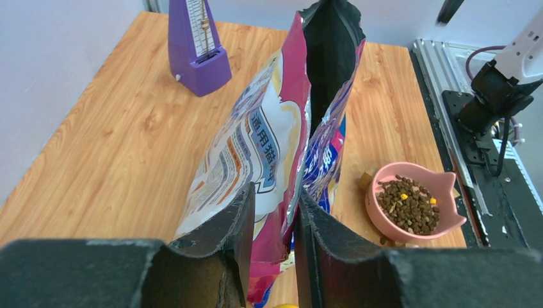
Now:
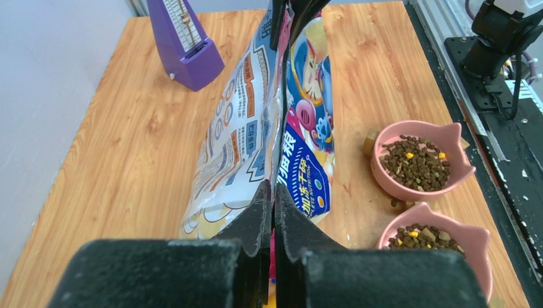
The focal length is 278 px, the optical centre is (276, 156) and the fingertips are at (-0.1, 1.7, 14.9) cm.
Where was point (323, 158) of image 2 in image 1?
[331, 185]
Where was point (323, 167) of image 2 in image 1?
[329, 194]
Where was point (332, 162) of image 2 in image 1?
[334, 191]
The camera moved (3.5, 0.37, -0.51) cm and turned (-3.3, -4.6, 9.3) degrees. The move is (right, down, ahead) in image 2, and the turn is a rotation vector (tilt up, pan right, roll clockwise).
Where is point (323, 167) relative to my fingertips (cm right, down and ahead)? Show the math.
In image 1: (329, 194)
Lens distortion: small
With the camera's turn undone = (329, 194) rotated by (3.3, 4.6, -9.3) degrees = (356, 167)
Disparity in x = 356 - 323 = 33 px
Pixels from centre = 356 - 276 = 80 px
Depth = (focal length * move right - pixels from centre * move ahead) / disparity = (278 * 3.5 - 80 * (-0.51)) / 33 = (973 - (-40.8)) / 33 = 1013.8 / 33 = 30.7 cm
Right of the camera = (x - centre x) * depth / focal length = (323 - 276) * 30.7 / 278 = 5.2 cm
Down from the camera = (y - centre y) * depth / focal length = (167 - 156) * 30.7 / 278 = 1.2 cm
Offset = (right, down, depth) - fingertips = (5.2, 1.2, 30.7) - (-0.1, 1.7, 14.9) = (5.3, -0.5, 15.8) cm
If I closed now, would that point be between the fingertips? no
